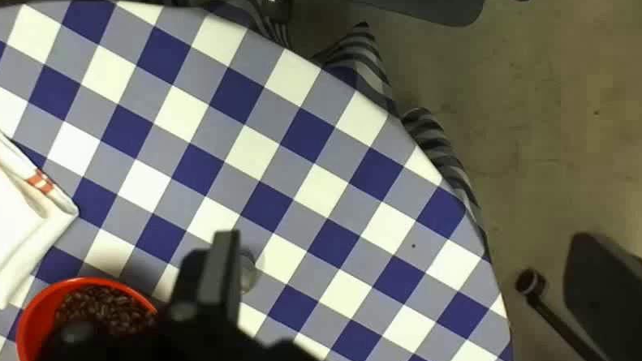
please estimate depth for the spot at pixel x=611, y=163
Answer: 1441mm
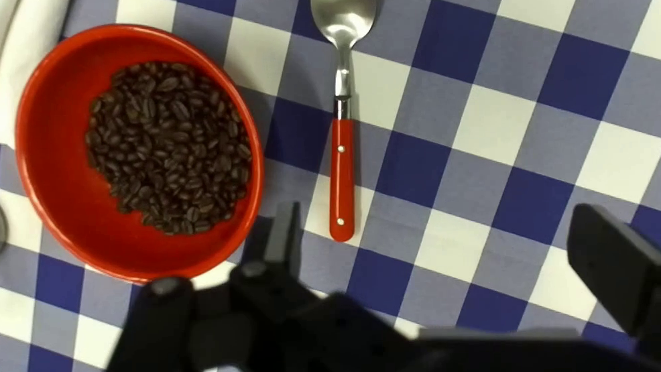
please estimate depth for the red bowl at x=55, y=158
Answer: 331mm
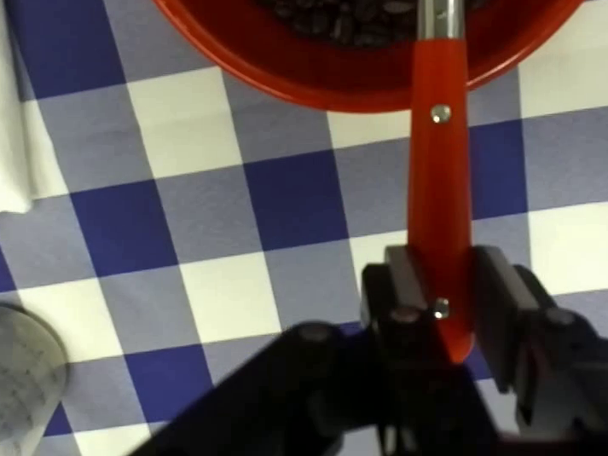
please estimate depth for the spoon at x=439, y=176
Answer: 159mm
